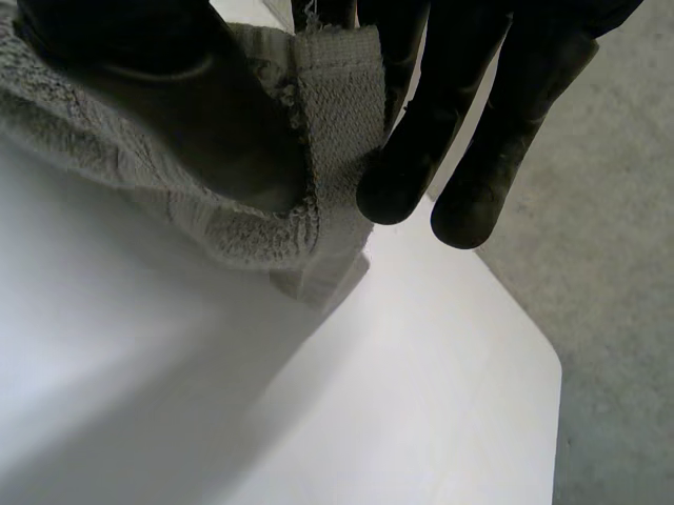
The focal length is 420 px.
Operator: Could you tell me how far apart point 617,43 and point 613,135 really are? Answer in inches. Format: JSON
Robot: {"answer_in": 4.7}
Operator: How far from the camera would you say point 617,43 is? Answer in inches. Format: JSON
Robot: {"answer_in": 21.7}
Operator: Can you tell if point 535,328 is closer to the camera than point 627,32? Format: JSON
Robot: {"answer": false}
